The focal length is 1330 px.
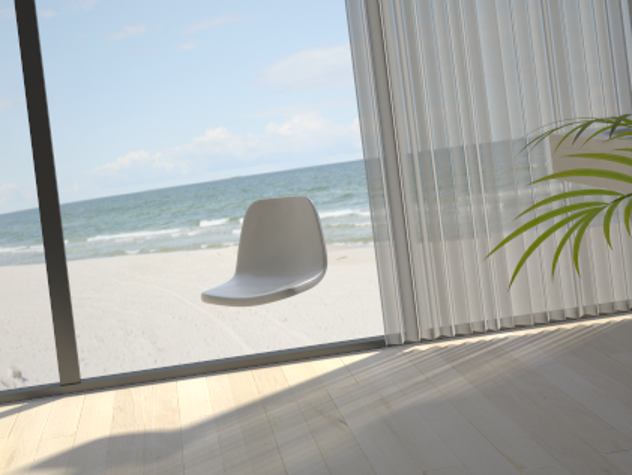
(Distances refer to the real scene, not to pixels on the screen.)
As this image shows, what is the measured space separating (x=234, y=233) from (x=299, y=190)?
0.91 m

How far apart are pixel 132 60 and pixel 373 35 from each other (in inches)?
410

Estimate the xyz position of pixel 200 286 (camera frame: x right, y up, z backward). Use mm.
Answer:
(-1344, -556, -15620)

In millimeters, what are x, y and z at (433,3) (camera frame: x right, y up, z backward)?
(465, 923, -5203)

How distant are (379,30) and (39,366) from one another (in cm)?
1101

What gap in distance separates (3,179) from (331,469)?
11893mm

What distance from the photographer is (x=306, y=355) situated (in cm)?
534

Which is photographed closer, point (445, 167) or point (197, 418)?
point (197, 418)

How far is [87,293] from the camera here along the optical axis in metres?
15.4

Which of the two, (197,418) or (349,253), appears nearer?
(197,418)

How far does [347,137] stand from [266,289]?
424 inches

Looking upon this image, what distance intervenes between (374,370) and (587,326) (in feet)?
3.01

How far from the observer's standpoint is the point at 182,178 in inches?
609

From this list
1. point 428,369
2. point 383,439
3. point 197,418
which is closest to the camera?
point 383,439

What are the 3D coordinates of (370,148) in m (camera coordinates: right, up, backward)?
(0.21, 0.35, -5.20)

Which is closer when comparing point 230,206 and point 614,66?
point 614,66

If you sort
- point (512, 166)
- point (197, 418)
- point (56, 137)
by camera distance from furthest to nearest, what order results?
point (56, 137), point (512, 166), point (197, 418)

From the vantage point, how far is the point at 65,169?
15243 mm

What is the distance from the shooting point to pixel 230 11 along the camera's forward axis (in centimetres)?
1529

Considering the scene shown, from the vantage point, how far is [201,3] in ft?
50.1

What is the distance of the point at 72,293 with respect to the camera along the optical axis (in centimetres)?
1539

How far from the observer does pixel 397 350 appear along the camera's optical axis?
17.4ft

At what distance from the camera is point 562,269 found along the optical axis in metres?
5.37
